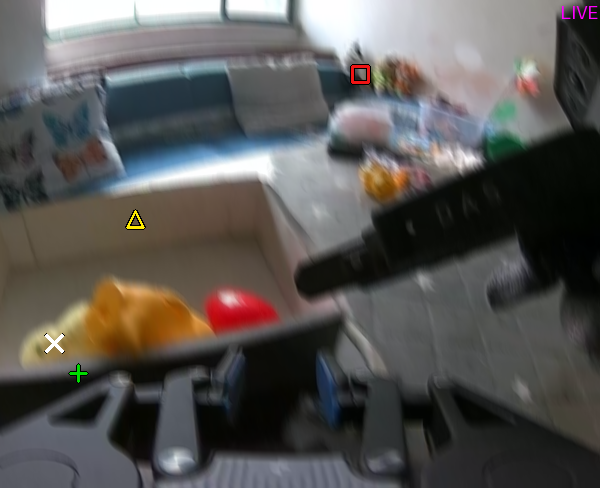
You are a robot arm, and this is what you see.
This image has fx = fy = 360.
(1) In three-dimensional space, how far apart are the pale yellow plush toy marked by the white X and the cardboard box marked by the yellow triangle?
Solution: 17.0 cm
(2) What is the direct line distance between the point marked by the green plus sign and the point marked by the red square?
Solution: 254.1 cm
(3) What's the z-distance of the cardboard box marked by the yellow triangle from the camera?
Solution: 31.8 cm
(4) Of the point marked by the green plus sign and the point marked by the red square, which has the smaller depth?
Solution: The point marked by the green plus sign
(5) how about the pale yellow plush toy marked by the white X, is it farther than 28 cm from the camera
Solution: No
